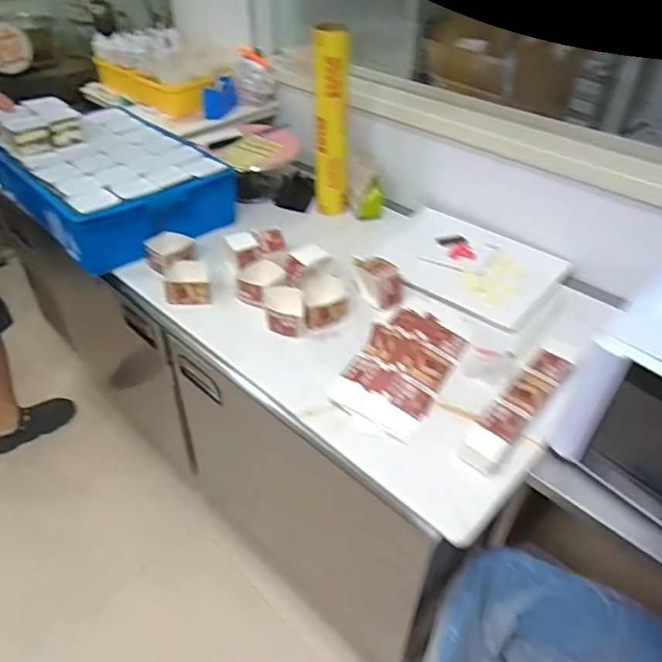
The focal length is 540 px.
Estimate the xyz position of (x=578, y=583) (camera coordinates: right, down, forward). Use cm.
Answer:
(46.7, 47.7, 102.0)

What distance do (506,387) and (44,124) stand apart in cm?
133.0

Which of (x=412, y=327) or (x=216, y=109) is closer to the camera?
(x=412, y=327)

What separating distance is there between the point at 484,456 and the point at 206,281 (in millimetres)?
677

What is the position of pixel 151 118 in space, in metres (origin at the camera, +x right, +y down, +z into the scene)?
(-0.540, -0.637, 1.621)

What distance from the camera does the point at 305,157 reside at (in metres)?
1.768

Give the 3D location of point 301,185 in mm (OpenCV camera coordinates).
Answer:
(-86, -429, 1596)

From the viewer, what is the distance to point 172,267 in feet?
3.932

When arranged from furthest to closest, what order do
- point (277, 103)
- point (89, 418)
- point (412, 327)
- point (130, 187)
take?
point (89, 418) > point (277, 103) > point (130, 187) > point (412, 327)

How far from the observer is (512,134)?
1326mm

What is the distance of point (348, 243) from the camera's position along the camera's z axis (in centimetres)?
137.7

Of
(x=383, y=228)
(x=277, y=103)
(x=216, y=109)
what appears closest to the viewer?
(x=383, y=228)

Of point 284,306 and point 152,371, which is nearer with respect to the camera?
point 284,306

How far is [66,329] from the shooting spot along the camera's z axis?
6.750 feet

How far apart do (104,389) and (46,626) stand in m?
0.809

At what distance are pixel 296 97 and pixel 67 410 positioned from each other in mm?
1392

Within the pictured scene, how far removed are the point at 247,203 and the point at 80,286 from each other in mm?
894

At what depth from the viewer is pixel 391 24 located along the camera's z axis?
218.2cm

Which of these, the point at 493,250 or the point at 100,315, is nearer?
the point at 493,250

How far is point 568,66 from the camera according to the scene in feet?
5.010

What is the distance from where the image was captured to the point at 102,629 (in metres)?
1.634

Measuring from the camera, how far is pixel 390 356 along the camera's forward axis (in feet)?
3.376

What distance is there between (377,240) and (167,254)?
524 millimetres
